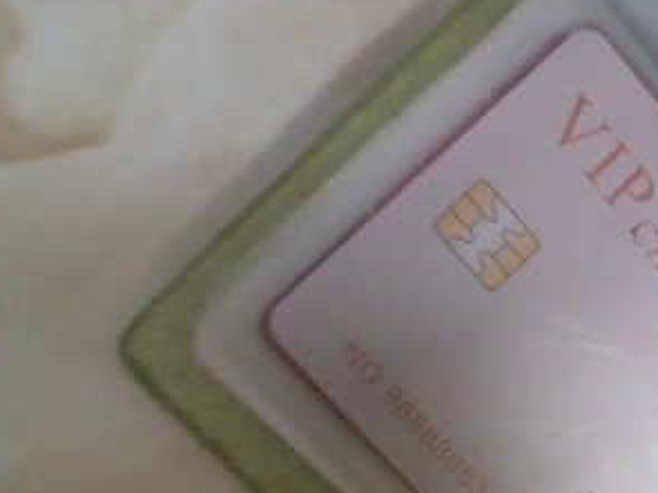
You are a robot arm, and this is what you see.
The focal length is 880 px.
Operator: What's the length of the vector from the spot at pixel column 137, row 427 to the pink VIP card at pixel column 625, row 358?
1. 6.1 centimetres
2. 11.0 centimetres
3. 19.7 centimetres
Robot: 1
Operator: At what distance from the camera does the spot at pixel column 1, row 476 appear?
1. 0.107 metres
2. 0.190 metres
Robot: 1
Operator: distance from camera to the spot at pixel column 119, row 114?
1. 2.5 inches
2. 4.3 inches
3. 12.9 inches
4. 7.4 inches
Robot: 2
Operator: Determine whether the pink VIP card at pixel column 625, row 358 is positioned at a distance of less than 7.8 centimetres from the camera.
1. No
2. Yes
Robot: 1
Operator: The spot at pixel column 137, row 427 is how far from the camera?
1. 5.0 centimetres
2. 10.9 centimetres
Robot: 2
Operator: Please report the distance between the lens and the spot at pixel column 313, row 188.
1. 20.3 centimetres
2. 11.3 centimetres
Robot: 2
